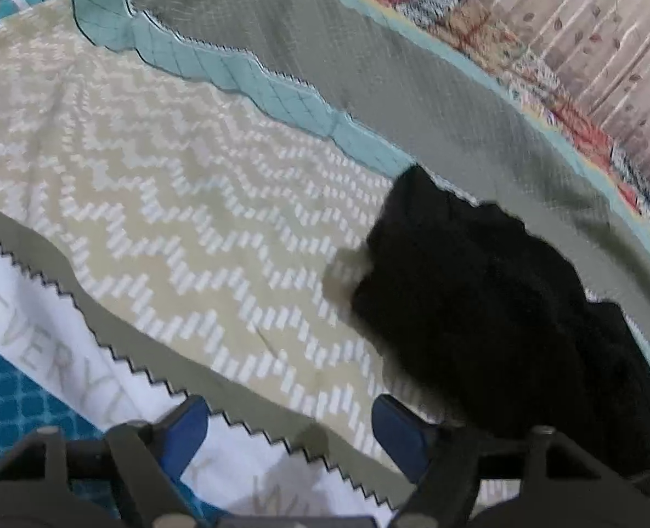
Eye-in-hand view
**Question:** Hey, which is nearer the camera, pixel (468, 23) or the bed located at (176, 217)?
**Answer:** the bed located at (176, 217)

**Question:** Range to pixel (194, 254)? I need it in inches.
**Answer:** 8 in

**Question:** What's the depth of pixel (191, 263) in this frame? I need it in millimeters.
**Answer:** 208 mm

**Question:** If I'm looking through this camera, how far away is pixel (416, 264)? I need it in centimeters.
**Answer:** 22 cm

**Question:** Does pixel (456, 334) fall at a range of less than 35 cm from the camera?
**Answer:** yes

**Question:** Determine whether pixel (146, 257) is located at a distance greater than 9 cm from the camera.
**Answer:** yes

